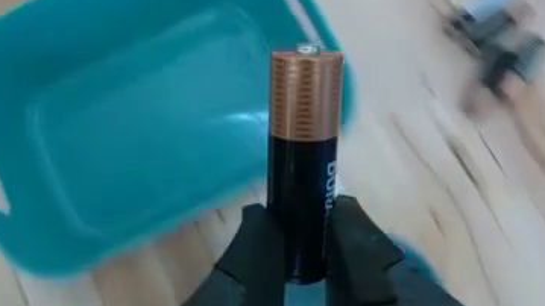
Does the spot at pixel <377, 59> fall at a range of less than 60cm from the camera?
yes
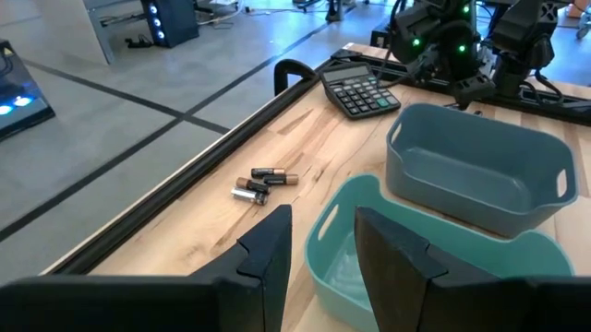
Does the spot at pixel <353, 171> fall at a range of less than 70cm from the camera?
yes
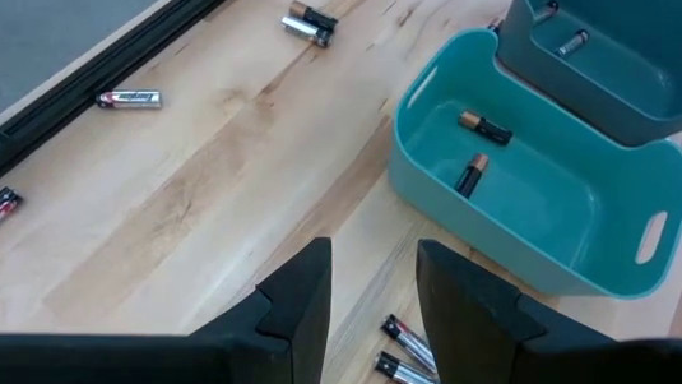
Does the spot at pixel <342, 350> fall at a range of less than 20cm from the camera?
no
